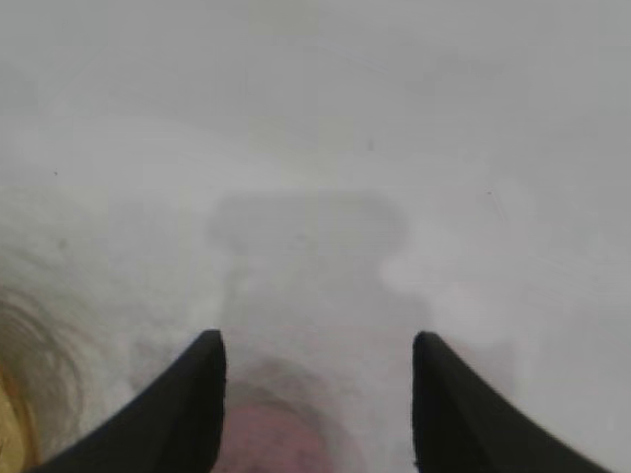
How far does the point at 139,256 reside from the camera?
0.767 ft

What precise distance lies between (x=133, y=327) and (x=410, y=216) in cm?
12.3

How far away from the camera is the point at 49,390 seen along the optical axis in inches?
9.02

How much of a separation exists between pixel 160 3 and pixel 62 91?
0.184 feet

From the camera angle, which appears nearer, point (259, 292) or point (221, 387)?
point (221, 387)

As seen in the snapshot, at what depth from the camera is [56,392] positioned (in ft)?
0.752

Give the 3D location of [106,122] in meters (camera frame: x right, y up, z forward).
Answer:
(-0.088, 0.048, 0.239)

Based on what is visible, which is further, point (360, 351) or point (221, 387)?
point (360, 351)

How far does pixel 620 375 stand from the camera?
0.230 meters

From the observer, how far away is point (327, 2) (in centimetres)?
24.3

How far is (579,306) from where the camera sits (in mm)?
232

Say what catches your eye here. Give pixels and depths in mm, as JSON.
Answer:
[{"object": "peach", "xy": [276, 457], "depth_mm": 227}]

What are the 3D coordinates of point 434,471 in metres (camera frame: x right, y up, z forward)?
(0.022, -0.043, 0.105)

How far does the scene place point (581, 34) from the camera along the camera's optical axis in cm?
24.1

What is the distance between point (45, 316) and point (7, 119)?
0.278 ft

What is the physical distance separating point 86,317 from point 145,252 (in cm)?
3.5

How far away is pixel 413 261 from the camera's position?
9.19 inches
